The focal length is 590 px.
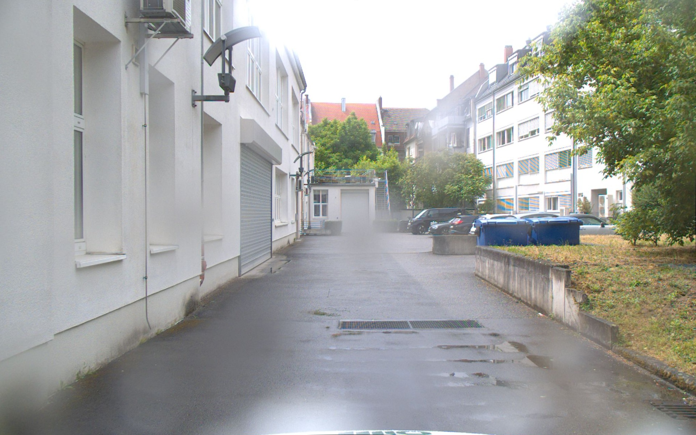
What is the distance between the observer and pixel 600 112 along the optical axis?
9484 millimetres

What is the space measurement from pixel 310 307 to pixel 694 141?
21.3 ft

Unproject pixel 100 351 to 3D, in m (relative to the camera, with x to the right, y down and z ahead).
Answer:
(-2.51, 1.30, 5.81)

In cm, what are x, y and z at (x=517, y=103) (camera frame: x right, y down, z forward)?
(1433, -927, 5133)

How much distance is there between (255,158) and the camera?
16.9 m

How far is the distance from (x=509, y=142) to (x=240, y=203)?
42.5 meters

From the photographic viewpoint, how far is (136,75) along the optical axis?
22.5 ft

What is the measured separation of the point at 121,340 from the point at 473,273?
10.3m

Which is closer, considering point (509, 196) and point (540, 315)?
point (540, 315)

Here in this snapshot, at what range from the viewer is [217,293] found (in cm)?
1190

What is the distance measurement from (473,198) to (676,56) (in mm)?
54453

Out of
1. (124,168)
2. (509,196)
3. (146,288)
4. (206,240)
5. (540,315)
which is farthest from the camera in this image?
(509,196)

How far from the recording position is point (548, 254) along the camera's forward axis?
35.7 ft

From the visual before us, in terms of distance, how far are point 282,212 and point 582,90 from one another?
18.1 metres

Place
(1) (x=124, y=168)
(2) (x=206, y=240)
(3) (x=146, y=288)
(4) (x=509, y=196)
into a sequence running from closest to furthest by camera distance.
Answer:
(1) (x=124, y=168)
(3) (x=146, y=288)
(2) (x=206, y=240)
(4) (x=509, y=196)

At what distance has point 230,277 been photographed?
13.3m

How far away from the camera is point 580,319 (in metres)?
8.02

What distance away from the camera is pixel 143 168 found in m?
7.08

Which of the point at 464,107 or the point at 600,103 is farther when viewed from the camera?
the point at 464,107

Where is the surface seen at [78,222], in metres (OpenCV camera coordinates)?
(-2.98, 0.08, 6.35)

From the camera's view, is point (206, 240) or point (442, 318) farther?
point (206, 240)

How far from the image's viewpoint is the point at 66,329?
5.09 m

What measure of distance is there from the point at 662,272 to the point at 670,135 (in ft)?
7.29
